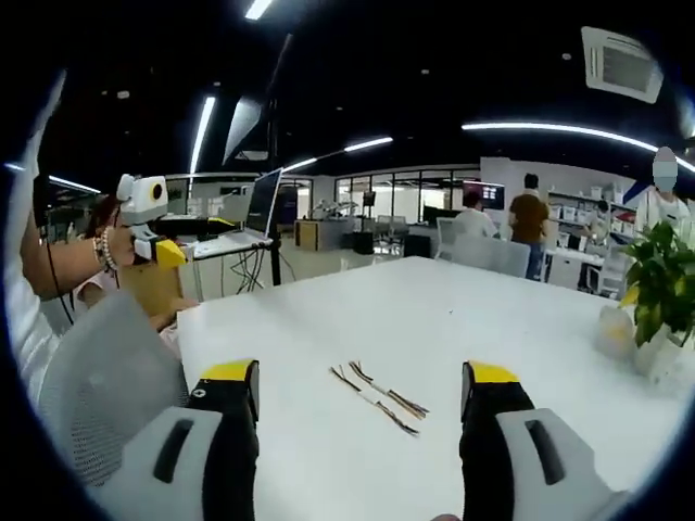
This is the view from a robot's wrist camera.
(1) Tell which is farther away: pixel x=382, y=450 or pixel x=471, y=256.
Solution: Pixel x=471, y=256 sits farther back.
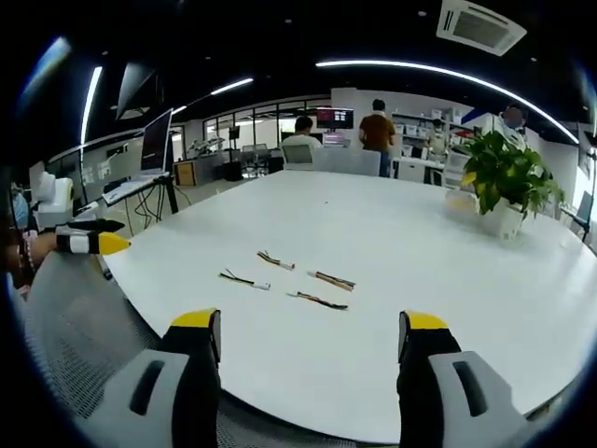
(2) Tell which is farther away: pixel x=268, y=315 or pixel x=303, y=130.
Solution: Pixel x=303, y=130 sits farther back.
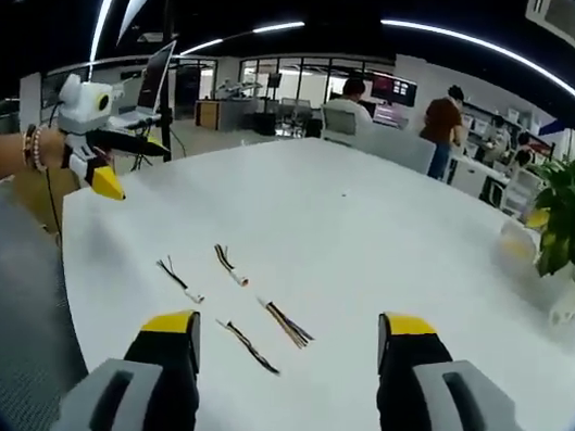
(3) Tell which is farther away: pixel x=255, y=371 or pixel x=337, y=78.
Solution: Pixel x=337, y=78 sits farther back.
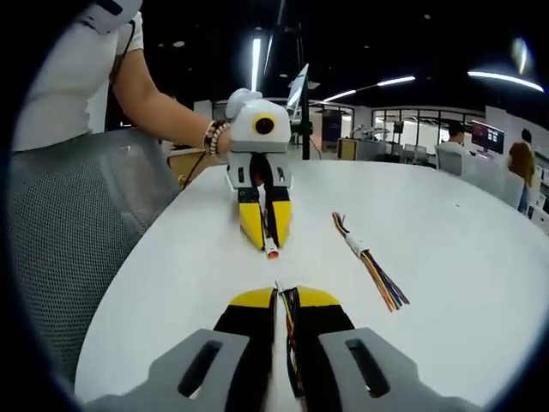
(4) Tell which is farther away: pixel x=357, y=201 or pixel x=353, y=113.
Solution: Pixel x=353, y=113 sits farther back.
